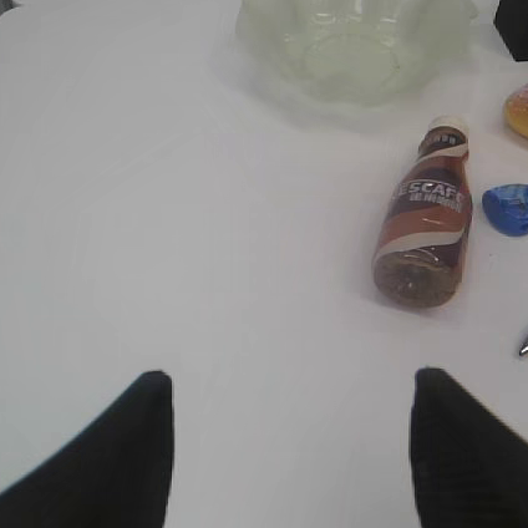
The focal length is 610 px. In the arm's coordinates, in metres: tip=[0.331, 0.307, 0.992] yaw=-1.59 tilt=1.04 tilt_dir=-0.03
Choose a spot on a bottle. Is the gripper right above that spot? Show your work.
Bottle: at (424, 217)
Spot straight below the gripper: below the picture
Gap right in the picture ≈ 0.090 m
Gap up in the picture ≈ 0.213 m
Picture right, in the arm's axes = (cos(yaw), sin(yaw)) = (cos(-1.59), sin(-1.59)) = (-0.019, -1.000)
Picture up, in the arm's axes = (-sin(yaw), cos(yaw)) = (1.000, -0.019)
Move = gap right · picture right + gap up · picture up = 0.090 · (-0.019, -1.000) + 0.213 · (1.000, -0.019) = (0.211, -0.094) m
New position = tip + move = (0.331, 0.307) + (0.211, -0.094) = (0.542, 0.213) m
Distance to move = √(0.211² + (-0.094)²) = 0.231 m
Lined up (within 0.02 m)? 0.231 ≥ 0.02, so no
